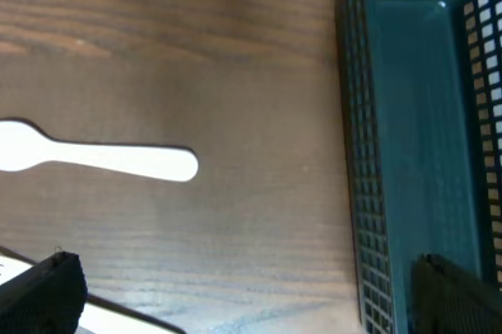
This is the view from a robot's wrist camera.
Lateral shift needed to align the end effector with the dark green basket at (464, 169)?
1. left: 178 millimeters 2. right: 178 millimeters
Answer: 2.
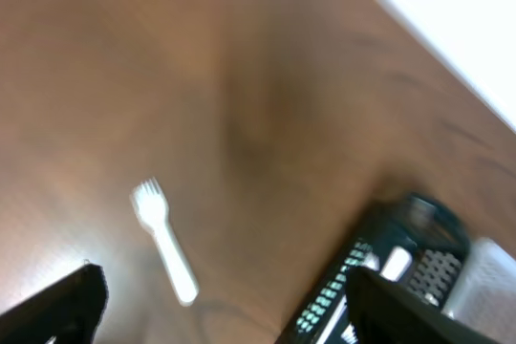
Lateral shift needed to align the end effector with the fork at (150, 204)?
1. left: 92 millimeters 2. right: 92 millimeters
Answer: 1.
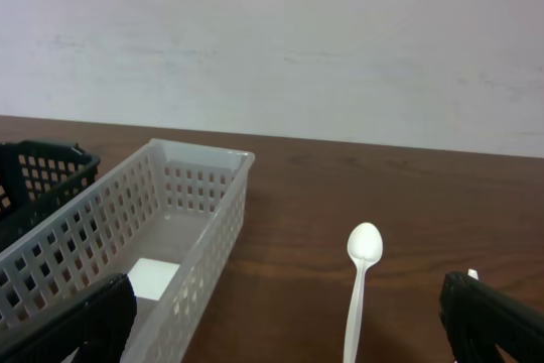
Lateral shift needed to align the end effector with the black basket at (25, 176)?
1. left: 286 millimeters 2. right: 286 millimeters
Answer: 1.
